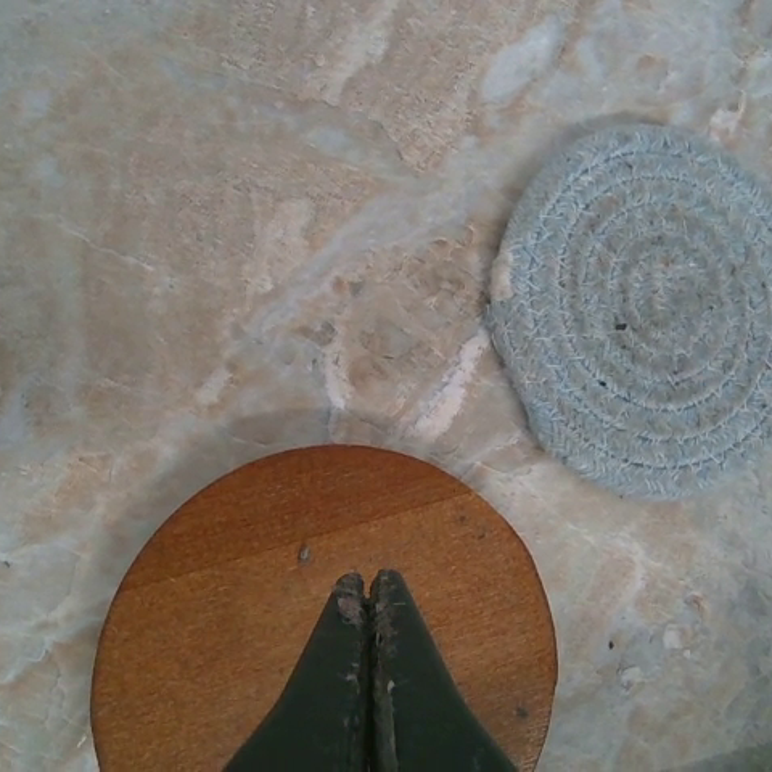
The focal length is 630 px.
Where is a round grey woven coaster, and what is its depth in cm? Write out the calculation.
Position in the image: (652, 306)
Edges: (577, 138), (726, 466)
Apparent span = sqrt((726 - 577)**2 + (466 - 138)**2) = 360 px
Physical span ~ 10.3 cm
Depth = focal length * physical span / apparent span = 630 * 10.3 / 360 = 18.0 cm
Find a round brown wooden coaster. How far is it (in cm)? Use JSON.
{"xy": [234, 644], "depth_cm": 14.3}
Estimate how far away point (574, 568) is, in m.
0.17
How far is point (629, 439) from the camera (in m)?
0.17
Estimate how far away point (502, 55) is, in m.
0.18
